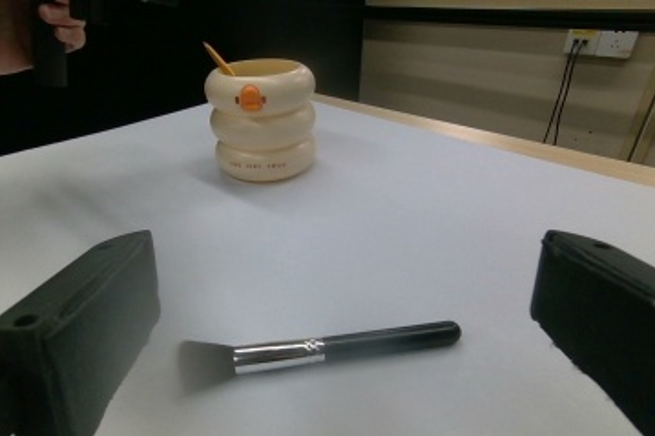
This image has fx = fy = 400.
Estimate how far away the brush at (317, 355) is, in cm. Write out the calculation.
Actual size ≈ 14.0 cm
Opposite edges: (181, 366), (448, 345)
Size in the image = √((448 - 181)² + (366 - 345)²) = 268 px
Distance = focal length × actual size / size in the image = 400 × 14.0 / 268 = 20.9 cm
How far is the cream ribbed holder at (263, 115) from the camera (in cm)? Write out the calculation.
Actual size ≈ 9.5 cm
Opposite edges: (210, 120), (312, 120)
Size in the image = 312 - 210 = 102 px
Distance = focal length × actual size / size in the image = 400 × 9.5 / 102 = 37.3 cm
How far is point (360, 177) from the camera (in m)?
0.377
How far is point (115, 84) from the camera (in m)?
0.798
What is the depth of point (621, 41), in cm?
110.9
